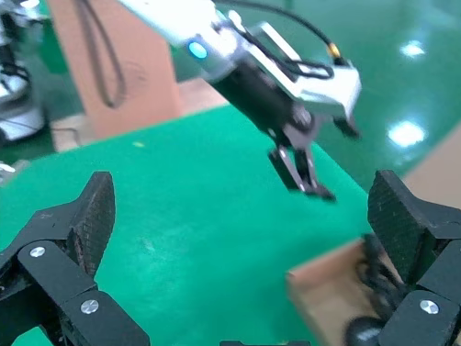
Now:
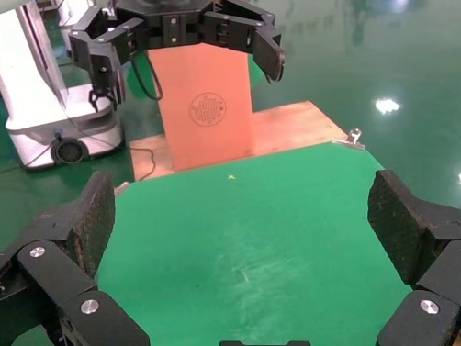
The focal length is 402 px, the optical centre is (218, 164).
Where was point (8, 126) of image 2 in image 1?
out of view
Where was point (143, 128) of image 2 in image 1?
[65, 106]
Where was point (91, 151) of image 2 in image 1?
[10, 136]
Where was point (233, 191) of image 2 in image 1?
[140, 159]
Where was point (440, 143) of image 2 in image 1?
[365, 100]
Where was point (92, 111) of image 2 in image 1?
[5, 93]
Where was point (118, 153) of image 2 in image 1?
[41, 136]
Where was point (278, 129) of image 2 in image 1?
[207, 98]
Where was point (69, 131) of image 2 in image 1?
out of view
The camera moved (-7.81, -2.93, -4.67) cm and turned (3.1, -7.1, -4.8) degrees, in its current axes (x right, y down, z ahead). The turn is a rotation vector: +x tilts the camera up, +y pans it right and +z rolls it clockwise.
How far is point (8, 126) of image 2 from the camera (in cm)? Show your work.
In image 1: out of view, so can't triangulate
Depth ≈ 186.0 cm
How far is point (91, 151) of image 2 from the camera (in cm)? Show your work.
In image 1: (10, 136)
Lens distortion: small
With the camera's turn undone = (10, 136) rotated by (-3.1, 7.1, 4.8) degrees = (72, 144)
Disparity in x = 72 - 91 = -19 px
Pixels from centre = 72 - 218 = -146 px
Depth = (focal length · move right - pixels from centre · move ahead) / disparity = (402 · (-7.81) - (-146) · (-4.67)) / (-19) = (-3139.62 - 681.82) / (-19) = -3821.44 / (-19) = 201.1 cm
